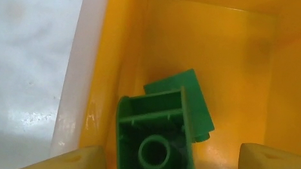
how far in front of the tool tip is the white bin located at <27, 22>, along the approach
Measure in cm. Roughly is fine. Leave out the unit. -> 11
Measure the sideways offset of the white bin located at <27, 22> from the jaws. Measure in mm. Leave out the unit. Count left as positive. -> 105
